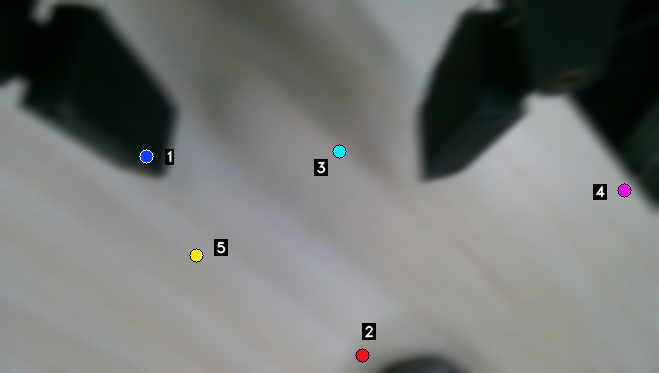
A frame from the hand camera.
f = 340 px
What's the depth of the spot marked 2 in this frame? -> around 154 mm
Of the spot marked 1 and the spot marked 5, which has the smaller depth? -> the spot marked 1
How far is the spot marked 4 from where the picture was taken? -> around 141 mm
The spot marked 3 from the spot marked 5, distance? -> around 70 mm
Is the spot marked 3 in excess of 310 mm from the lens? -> no
